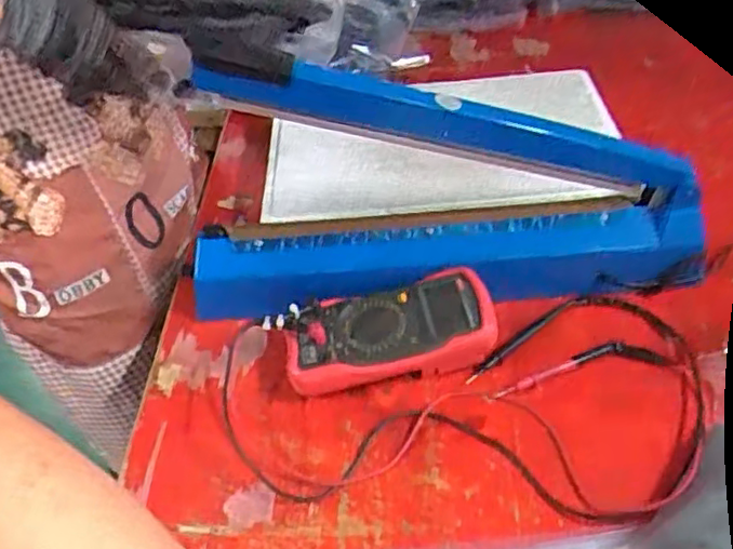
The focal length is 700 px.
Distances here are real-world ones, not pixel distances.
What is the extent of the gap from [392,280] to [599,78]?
28.10 inches

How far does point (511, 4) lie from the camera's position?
1.216 m

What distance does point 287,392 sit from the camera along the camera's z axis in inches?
25.87

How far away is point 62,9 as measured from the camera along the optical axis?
22.31 inches

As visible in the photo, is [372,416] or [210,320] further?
[210,320]

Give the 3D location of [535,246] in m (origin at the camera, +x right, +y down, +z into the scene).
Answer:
(0.168, -0.027, 0.692)

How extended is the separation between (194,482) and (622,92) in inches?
39.08

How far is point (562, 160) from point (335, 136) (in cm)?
26.3

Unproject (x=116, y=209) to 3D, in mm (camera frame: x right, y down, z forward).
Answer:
(-265, -69, 737)

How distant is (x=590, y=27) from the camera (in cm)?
112.6

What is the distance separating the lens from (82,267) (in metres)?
0.724

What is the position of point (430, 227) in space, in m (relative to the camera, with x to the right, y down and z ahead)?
(0.064, -0.047, 0.691)

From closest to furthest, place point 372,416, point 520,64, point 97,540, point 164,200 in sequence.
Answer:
point 97,540
point 372,416
point 164,200
point 520,64

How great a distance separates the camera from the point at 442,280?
686 millimetres

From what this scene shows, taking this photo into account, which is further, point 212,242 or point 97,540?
point 212,242

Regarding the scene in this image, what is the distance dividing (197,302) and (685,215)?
49.6 cm

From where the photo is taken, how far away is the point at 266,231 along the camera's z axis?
2.316 ft

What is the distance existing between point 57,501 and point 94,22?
1.475 feet

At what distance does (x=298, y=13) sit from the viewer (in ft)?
2.443

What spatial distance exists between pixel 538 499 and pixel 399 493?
4.48 inches

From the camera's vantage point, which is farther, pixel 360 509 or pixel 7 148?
pixel 7 148

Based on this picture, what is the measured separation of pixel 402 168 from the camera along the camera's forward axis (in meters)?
0.801

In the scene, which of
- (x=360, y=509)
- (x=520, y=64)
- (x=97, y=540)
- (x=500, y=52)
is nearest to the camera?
(x=97, y=540)
